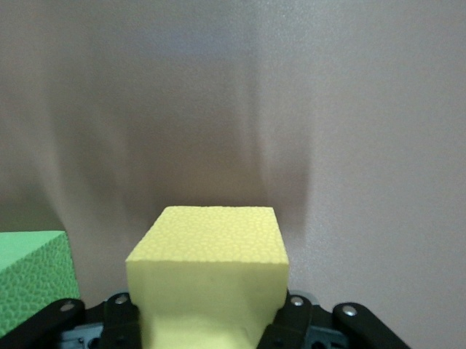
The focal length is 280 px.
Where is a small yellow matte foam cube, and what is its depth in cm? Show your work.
Location: (207, 269)
Opposite edges: (128, 277), (287, 277)
Size in the image = 287 - 128 = 159 px
True size ≈ 5.9 cm
Depth = focal length · true size / size in the image = 280 · 5.9 / 159 = 10.4 cm
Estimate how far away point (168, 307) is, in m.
0.11
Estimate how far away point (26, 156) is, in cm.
16.4
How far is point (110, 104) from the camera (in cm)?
15.6
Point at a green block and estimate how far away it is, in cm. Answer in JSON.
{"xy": [38, 276], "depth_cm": 14.8}
